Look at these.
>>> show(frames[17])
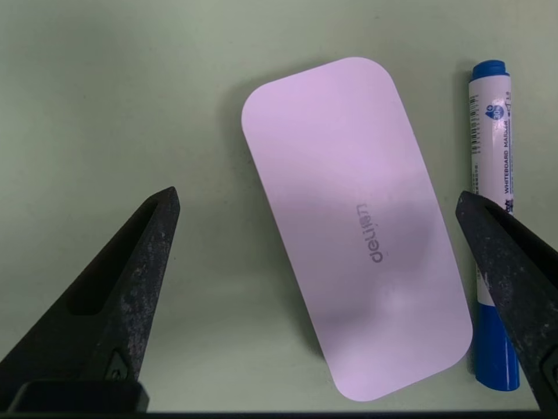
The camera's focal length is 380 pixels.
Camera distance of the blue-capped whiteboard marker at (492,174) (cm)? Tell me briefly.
About 15.9 centimeters from the camera.
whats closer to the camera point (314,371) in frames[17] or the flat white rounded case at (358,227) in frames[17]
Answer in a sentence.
Pretty sure it's the flat white rounded case at (358,227) in frames[17].
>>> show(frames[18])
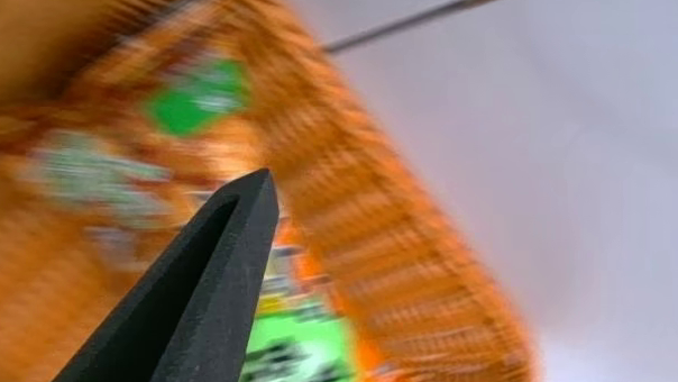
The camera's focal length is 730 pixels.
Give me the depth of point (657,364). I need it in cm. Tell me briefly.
Estimated at 36.4 centimeters.
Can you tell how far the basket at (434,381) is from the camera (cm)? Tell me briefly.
Roughly 39.0 centimeters.
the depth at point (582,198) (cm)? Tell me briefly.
30.1 centimeters or so.
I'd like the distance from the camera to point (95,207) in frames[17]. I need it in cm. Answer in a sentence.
I'd estimate 15.9 centimeters.
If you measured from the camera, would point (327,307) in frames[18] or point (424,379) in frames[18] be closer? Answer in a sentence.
Point (327,307) in frames[18] is nearer.
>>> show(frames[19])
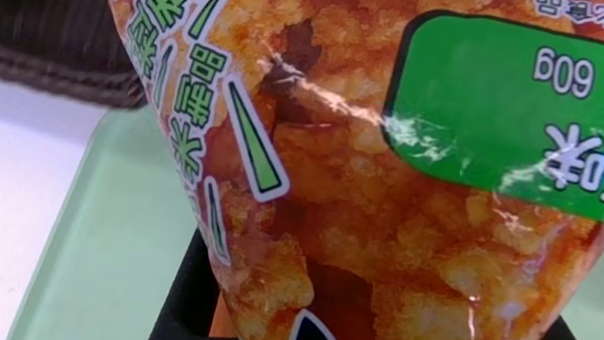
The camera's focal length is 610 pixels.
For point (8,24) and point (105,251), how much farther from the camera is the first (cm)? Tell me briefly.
6.2 centimeters, approximately.
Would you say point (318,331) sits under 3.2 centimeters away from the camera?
no
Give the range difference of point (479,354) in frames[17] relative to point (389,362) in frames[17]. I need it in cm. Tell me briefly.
2.4 centimeters behind.
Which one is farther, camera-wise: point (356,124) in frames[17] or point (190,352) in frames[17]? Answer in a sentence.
Point (190,352) in frames[17] is further away.
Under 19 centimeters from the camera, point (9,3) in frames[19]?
no
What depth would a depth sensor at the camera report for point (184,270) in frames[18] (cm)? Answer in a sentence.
It's about 9.9 centimeters away.
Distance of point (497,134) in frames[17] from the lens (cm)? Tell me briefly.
Maybe 15.7 centimeters.
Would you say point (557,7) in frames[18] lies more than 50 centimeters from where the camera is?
no
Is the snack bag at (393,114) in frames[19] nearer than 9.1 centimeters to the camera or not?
yes
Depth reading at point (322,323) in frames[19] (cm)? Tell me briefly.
Estimated at 6.5 centimeters.
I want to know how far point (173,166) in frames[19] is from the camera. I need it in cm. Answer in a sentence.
It's about 39.4 centimeters away.
